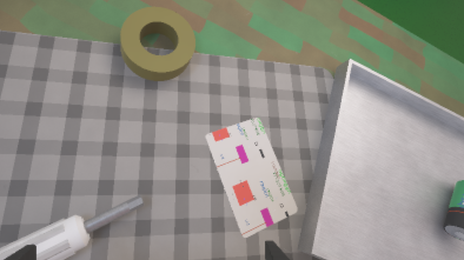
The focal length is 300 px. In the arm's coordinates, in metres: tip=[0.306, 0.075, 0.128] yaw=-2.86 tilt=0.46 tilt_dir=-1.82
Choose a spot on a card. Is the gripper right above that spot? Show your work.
Card: at (251, 175)
Spot straight below the gripper: (142, 234)
Offset right in the image ≈ 0.086 m
Offset up in the image ≈ 0.042 m
Image right, in the arm's axes = (cos(yaw), sin(yaw)) = (cos(-2.86), sin(-2.86)) = (-0.961, -0.278)
Image up, in the arm's axes = (-sin(yaw), cos(yaw)) = (0.278, -0.961)
Move = offset right · image right + offset up · image up = 0.086 · (-0.961, -0.278) + 0.042 · (0.278, -0.961) = (-0.071, -0.064) m
Target = tip + move = (0.306, 0.075) + (-0.071, -0.064) = (0.235, 0.011) m
Length of the move = √((-0.071)² + (-0.064)²) = 0.096 m
Lined up (within 0.02 m)? 0.096 ≥ 0.02, so no
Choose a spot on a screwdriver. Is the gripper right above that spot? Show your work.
Screwdriver: at (64, 237)
Spot straight below the gripper: (142, 234)
Offset right in the image ≈ -0.048 m
Offset up in the image ≈ 0.001 m
Image right, in the arm's axes = (cos(yaw), sin(yaw)) = (cos(-2.86), sin(-2.86)) = (-0.961, -0.278)
Image up, in the arm's axes = (-sin(yaw), cos(yaw)) = (0.278, -0.961)
Move = offset right · image right + offset up · image up = -0.048 · (-0.961, -0.278) + 0.001 · (0.278, -0.961) = (0.046, 0.012) m
Target = tip + move = (0.306, 0.075) + (0.046, 0.012) = (0.352, 0.087) m
Length of the move = √(0.046² + 0.012²) = 0.048 m
Lined up (within 0.02 m)? 0.048 ≥ 0.02, so no
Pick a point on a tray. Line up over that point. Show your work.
Tray: at (411, 198)
Spot straight below the gripper: (142, 234)
Offset right in the image ≈ 0.247 m
Offset up in the image ≈ 0.023 m
Image right, in the arm's axes = (cos(yaw), sin(yaw)) = (cos(-2.86), sin(-2.86)) = (-0.961, -0.278)
Image up, in the arm's axes = (-sin(yaw), cos(yaw)) = (0.278, -0.961)
Move = offset right · image right + offset up · image up = 0.247 · (-0.961, -0.278) + 0.023 · (0.278, -0.961) = (-0.231, -0.091) m
Target = tip + move = (0.306, 0.075) + (-0.231, -0.091) = (0.075, -0.016) m
Length of the move = √((-0.231)² + (-0.091)²) = 0.248 m
Lined up already (within 0.02 m)? 0.248 ≥ 0.02, so no
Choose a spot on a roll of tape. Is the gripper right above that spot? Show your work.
Roll of tape: at (159, 26)
Spot straight below the gripper: (142, 234)
Offset right in the image ≈ 0.002 m
Offset up in the image ≈ 0.165 m
Image right, in the arm's axes = (cos(yaw), sin(yaw)) = (cos(-2.86), sin(-2.86)) = (-0.961, -0.278)
Image up, in the arm's axes = (-sin(yaw), cos(yaw)) = (0.278, -0.961)
Move = offset right · image right + offset up · image up = 0.002 · (-0.961, -0.278) + 0.165 · (0.278, -0.961) = (0.044, -0.159) m
Target = tip + move = (0.306, 0.075) + (0.044, -0.159) = (0.350, -0.084) m
Length of the move = √(0.044² + (-0.159)²) = 0.165 m
Lined up (within 0.02 m)? 0.165 ≥ 0.02, so no
